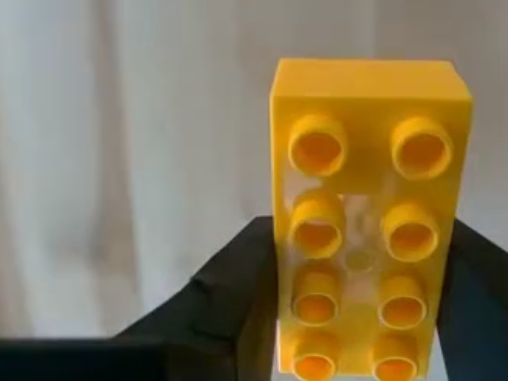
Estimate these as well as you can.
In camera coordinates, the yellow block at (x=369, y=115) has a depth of 0.078 m.
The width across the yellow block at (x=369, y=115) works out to 0.030 m.
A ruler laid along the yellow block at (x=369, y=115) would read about 0.062 m.
